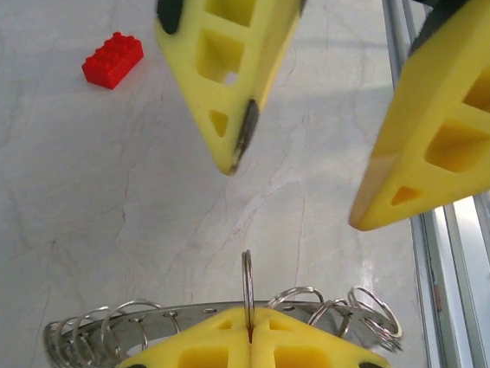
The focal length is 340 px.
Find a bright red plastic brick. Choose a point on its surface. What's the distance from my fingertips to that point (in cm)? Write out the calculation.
Where the fingertips would meet: pixel (251, 328), depth ≈ 9.3 cm
Bright red plastic brick: pixel (112, 61), depth ≈ 34.3 cm
Ahead = object depth − fingertip depth = 34.3 − 9.3 = 25.0 cm
Right of the fingertips ≈ -14.0 cm
Down from the fingertips ≈ -17.5 cm
Distance = √(ahead² + right² + down²) = √(25.0² + (-14.0)² + (-17.5)²) = 33.6 cm
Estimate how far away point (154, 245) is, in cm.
26.1
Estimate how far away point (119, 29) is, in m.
0.407
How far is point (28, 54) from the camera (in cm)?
37.2
